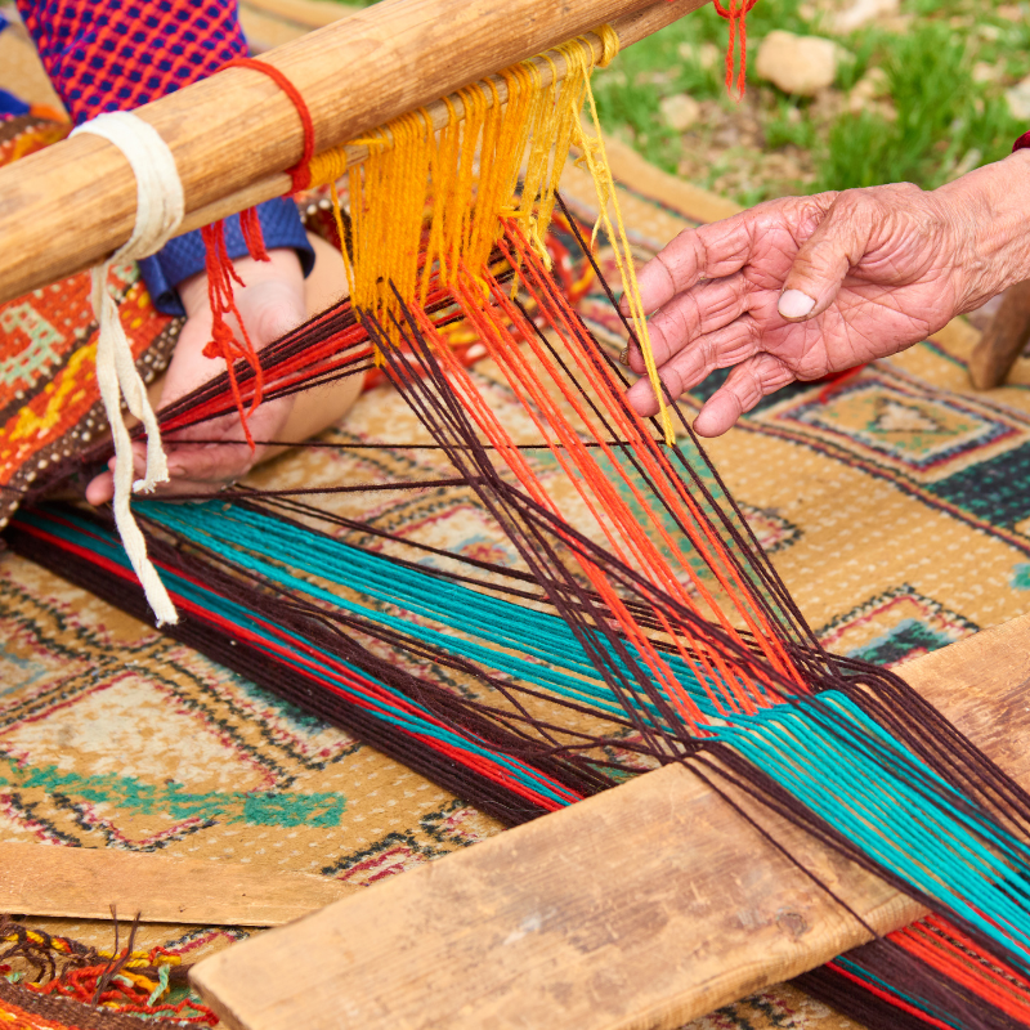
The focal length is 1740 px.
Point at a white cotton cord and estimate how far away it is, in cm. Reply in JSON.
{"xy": [115, 339], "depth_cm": 90.1}
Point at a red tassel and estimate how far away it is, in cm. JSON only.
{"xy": [222, 327], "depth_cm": 100.7}
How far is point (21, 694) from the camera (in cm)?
118.2
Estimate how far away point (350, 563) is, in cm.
114.4
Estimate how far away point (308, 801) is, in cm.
108.5
